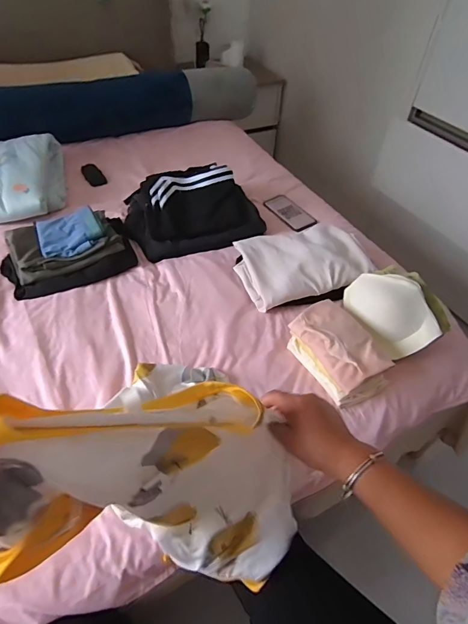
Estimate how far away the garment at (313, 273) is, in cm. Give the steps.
Opposite edges: (241, 280), (358, 243)
Actual size across the view ≈ 29.0 cm
Size in the image = √((358 − 241)² + (280 − 243)²) = 123 px
Focal length ≈ 390 px
Distance from the camera = focal length × actual size / size in the image = 390 × 29.0 / 123 = 92.0 cm
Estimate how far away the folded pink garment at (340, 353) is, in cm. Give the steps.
Opposite edges: (304, 310), (366, 382)
Actual size across the view ≈ 18.2 cm
Size in the image = √((366 − 304)² + (382 − 310)²) = 95 px
Distance from the camera = focal length × actual size / size in the image = 390 × 18.2 / 95 = 74.7 cm
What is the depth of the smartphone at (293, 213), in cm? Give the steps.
Opposite edges: (272, 198), (308, 228)
Actual size across the view ≈ 13.4 cm
Size in the image = √((308 − 272)² + (228 − 198)²) = 47 px
Distance from the camera = focal length × actual size / size in the image = 390 × 13.4 / 47 = 111.2 cm
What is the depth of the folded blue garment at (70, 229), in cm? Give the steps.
Opposite edges: (38, 245), (103, 224)
Actual size across the view ≈ 15.9 cm
Size in the image = √((103 − 38)² + (245 − 224)²) = 68 px
Distance from the camera = focal length × actual size / size in the image = 390 × 15.9 / 68 = 91.2 cm
